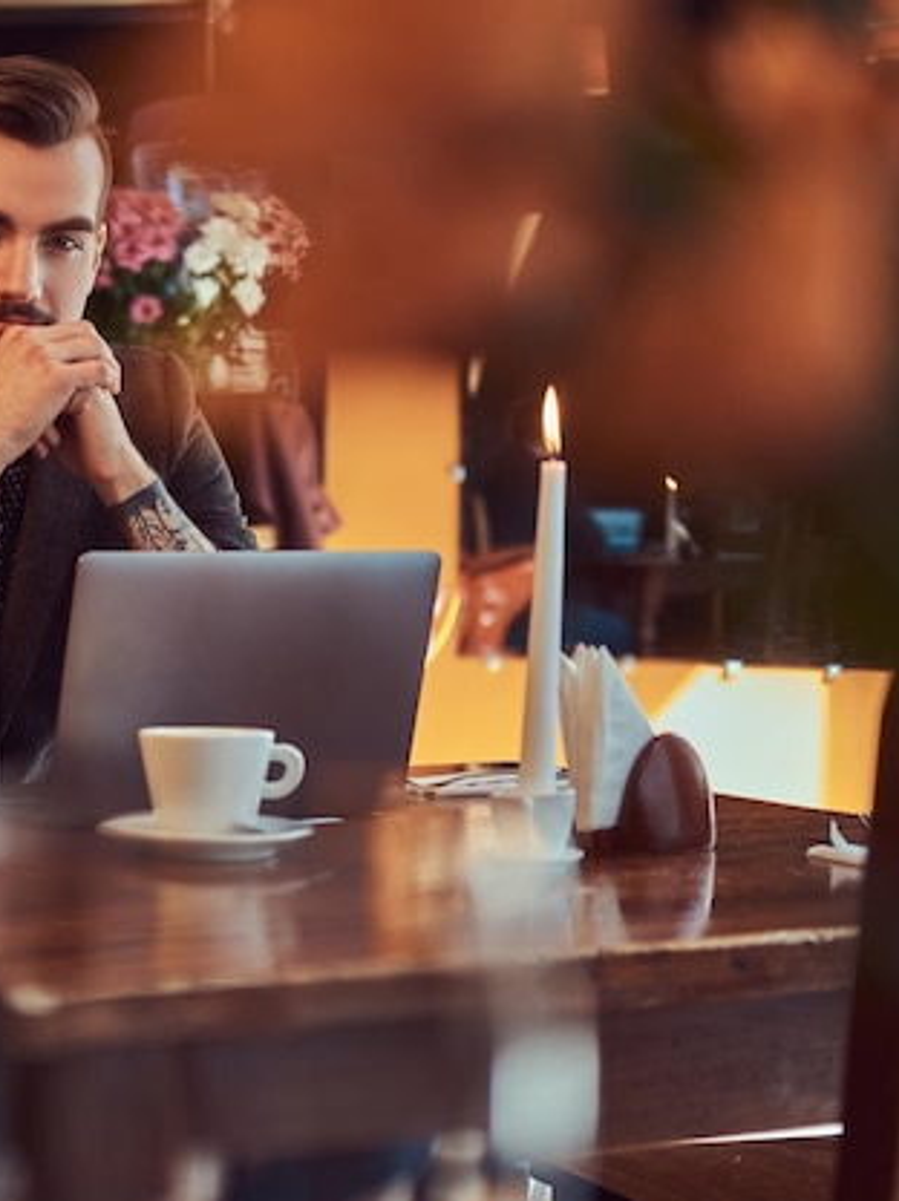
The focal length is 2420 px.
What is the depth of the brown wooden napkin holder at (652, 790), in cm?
159.3
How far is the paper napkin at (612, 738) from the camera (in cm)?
158.7
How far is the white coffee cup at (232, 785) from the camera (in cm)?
145.9
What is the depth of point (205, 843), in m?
1.451
